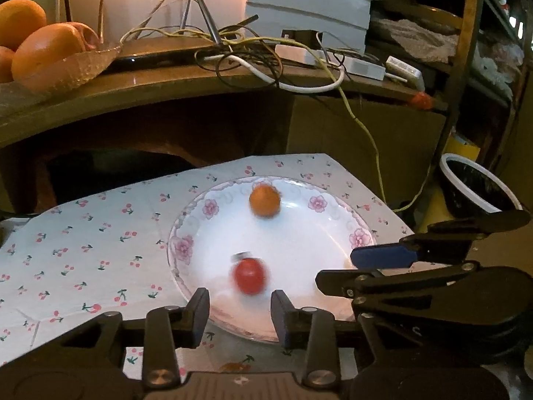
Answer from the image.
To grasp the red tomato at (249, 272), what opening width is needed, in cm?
approximately 2cm
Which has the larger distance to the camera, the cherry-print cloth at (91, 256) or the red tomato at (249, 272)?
the cherry-print cloth
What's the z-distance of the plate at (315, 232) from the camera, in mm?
approximately 263mm
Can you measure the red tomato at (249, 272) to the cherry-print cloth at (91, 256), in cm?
approximately 16cm
